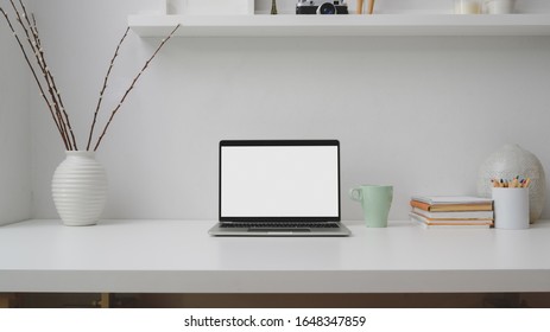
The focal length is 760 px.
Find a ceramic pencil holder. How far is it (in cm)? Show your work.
Position in the image: (511, 208)
Endpoints: (510, 187), (512, 228)
Apparent span = √((512 - 510)² + (228 - 187)²) = 41 px
Actual span ≈ 9.8 cm
Distance = focal length · actual span / apparent span = 760 · 9.8 / 41 = 181.7 cm
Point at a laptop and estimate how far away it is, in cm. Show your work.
Position in the image: (279, 189)
Endpoints: (220, 189), (339, 189)
Apparent span = 339 - 220 = 119 px
Actual span ≈ 30.0 cm
Distance = focal length · actual span / apparent span = 760 · 30.0 / 119 = 191.6 cm
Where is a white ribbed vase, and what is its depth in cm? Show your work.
Position in the image: (80, 189)
Endpoints: (78, 225), (80, 151)
Apparent span = √((80 - 78)² + (225 - 151)²) = 74 px
Actual span ≈ 18.7 cm
Distance = focal length · actual span / apparent span = 760 · 18.7 / 74 = 192.1 cm
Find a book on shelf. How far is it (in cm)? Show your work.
Position in the image: (451, 203)
Endpoints: (410, 203), (492, 204)
Apparent span = √((492 - 410)² + (204 - 203)²) = 82 px
Actual span ≈ 20.1 cm
Distance = focal length · actual span / apparent span = 760 · 20.1 / 82 = 186.3 cm
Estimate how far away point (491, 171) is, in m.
1.958
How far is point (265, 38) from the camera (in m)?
2.065
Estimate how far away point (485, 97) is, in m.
2.064
